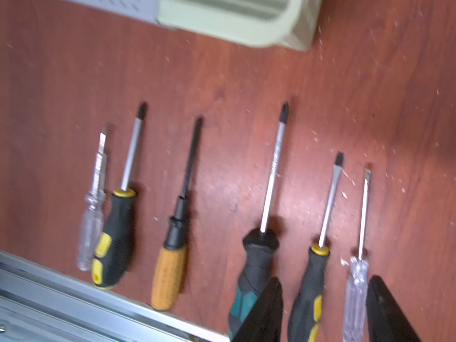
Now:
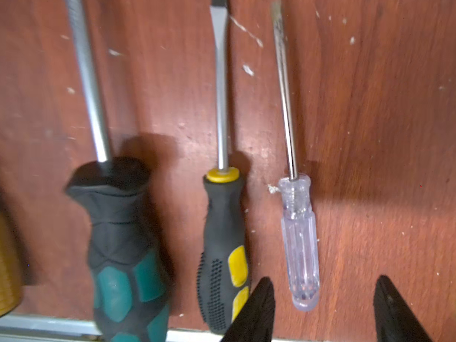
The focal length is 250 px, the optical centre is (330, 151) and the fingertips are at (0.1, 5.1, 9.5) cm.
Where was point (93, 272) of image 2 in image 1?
[241, 293]
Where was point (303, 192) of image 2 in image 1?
[364, 269]
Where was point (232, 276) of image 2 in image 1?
[314, 313]
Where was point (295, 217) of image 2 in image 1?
[357, 284]
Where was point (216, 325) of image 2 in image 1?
out of view
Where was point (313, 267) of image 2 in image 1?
[361, 319]
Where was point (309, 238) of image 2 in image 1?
[362, 300]
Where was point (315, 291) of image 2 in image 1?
[360, 336]
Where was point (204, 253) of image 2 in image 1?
[299, 295]
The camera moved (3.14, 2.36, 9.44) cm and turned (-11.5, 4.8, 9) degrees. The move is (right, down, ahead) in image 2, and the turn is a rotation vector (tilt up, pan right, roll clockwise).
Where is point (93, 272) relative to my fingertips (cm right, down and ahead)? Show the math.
In image 1: (241, 293)
Lens distortion: small
With the camera's turn undone = (241, 293) rotated by (11.5, -4.8, -9) degrees = (245, 248)
Parallax in x = 245 - 93 = 152 px
Pixels from centre = 245 - 330 = -85 px
Depth = (focal length * move right - pixels from centre * move ahead) / parallax = (250 * 3.14 - (-85) * 9.44) / 152 = (785 - (-802.4)) / 152 = 1587.4 / 152 = 10.4 cm
Right of the camera ~ -9.9 cm
Down from the camera ~ 4.7 cm
Offset = (right, down, depth) - fingertips = (-9.9, 4.7, 10.4) - (0.1, 5.1, 9.5) = (-10.0, -0.4, 0.9) cm
Between the fingers? no
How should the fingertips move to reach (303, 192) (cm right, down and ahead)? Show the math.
In image 1: (364, 269)
Lens distortion: small
With the camera's turn undone = (364, 269) rotated by (11.5, -4.8, -9) degrees = (354, 207)
Parallax in x = 354 - 303 = 51 px
Pixels from centre = 354 - 330 = 24 px
Depth = (focal length * move right - pixels from centre * move ahead) / parallax = (250 * 3.14 - 24 * 9.44) / 51 = (785 - 226.56) / 51 = 558.44 / 51 = 10.9 cm
Right of the camera = (x - centre x) * depth / focal length = (303 - 330) * 10.9 / 250 = -1.2 cm
Down from the camera = (y - centre y) * depth / focal length = (192 - 151) * 10.9 / 250 = 1.8 cm
Offset = (right, down, depth) - fingertips = (-1.2, 1.8, 10.9) - (0.1, 5.1, 9.5) = (-1.3, -3.3, 1.4) cm
Between the fingers? no
